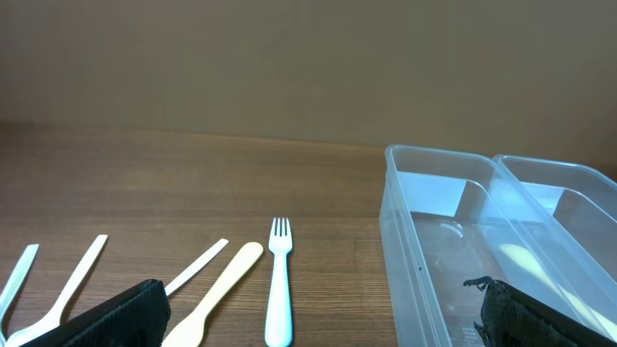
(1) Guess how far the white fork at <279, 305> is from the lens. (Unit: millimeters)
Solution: 292 mm
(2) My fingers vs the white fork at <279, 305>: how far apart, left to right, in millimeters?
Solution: left 42 mm
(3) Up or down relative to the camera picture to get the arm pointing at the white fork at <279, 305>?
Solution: down
